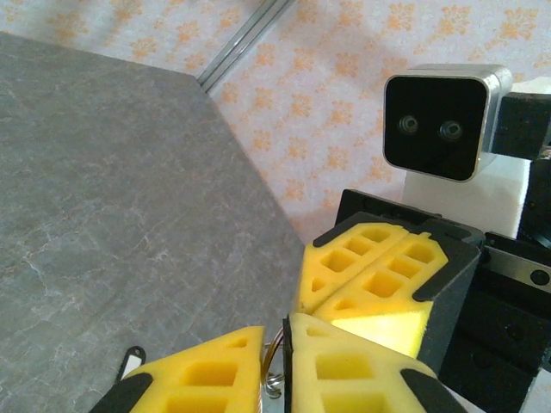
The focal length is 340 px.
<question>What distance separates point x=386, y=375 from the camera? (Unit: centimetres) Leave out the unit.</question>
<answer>6.2</answer>
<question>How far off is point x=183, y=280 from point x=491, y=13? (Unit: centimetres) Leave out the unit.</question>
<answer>64.7</answer>
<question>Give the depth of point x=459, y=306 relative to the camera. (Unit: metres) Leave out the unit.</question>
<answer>0.120</answer>
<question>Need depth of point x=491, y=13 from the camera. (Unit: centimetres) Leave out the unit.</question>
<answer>55.5</answer>
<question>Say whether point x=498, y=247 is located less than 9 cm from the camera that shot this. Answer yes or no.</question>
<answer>no</answer>
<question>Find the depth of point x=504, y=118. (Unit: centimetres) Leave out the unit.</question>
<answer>12.6</answer>
